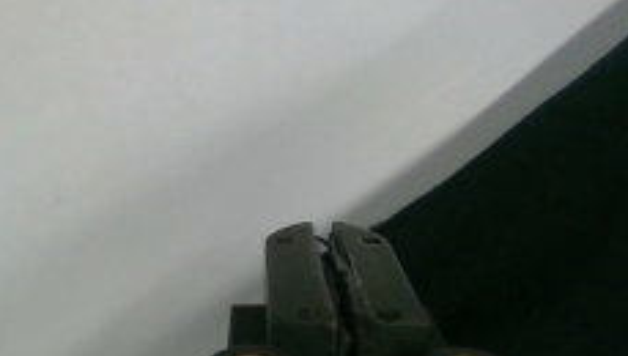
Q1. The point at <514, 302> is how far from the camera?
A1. approx. 17.6 centimetres

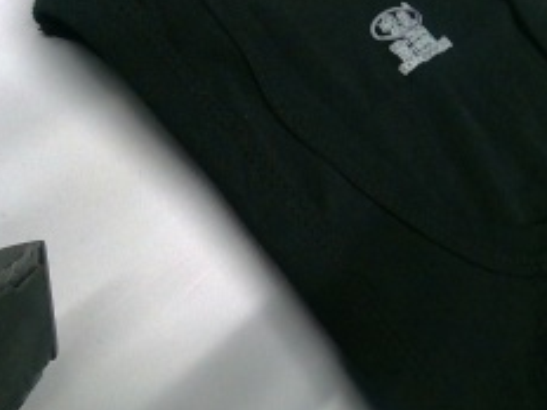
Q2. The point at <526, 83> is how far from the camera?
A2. approx. 19.0 centimetres

